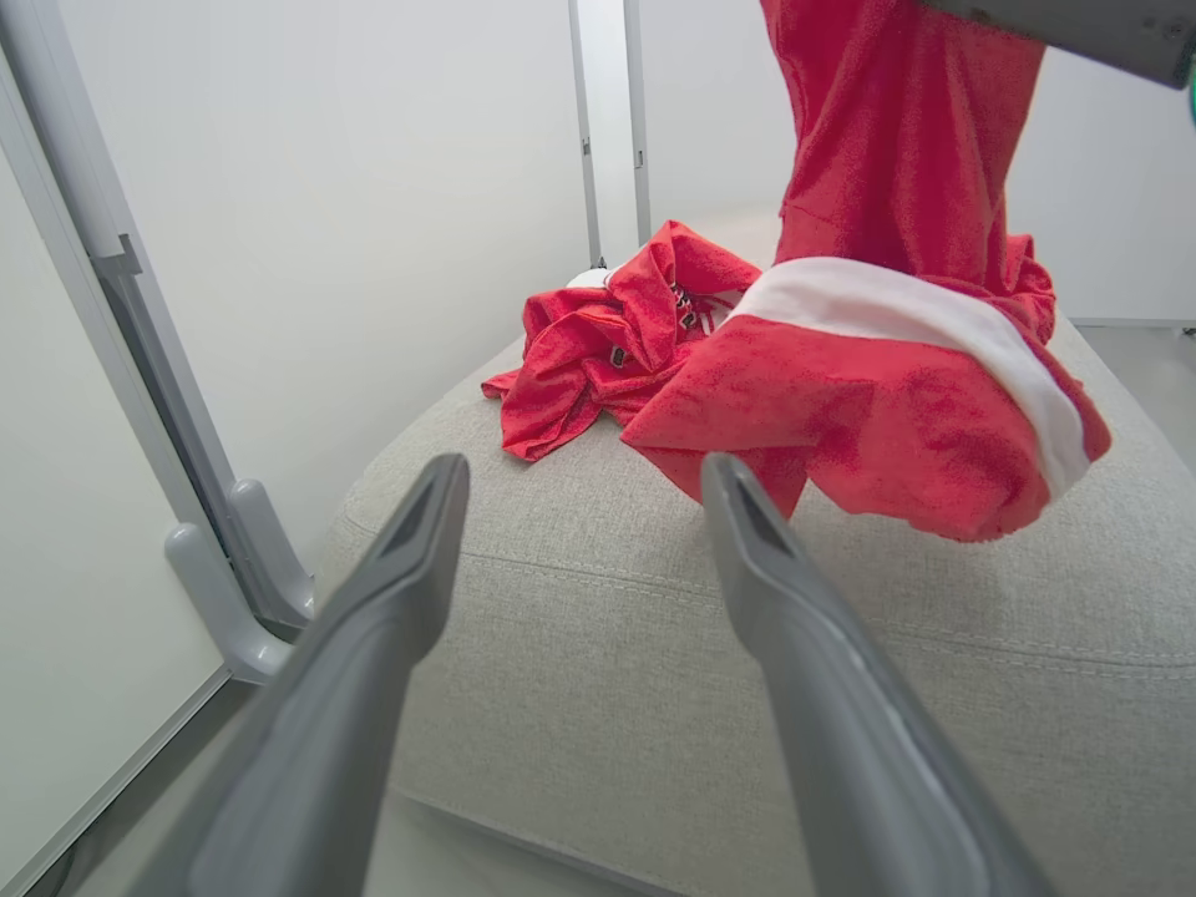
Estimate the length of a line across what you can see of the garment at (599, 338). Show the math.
True size ≈ 17.8 cm
Opposite edges: (504, 440), (697, 235)
Apparent size = √((697 − 504)² + (440 − 235)²) = 282 px
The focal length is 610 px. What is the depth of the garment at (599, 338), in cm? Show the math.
Distance = focal length × true size / apparent size = 610 × 17.8 / 282 = 38.5 cm
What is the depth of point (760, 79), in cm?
125.8
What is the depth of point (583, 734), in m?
0.331
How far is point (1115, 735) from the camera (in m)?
0.237
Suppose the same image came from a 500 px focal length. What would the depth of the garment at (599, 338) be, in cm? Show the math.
Distance = focal length × true size / apparent size = 500 × 17.8 / 282 = 31.6 cm
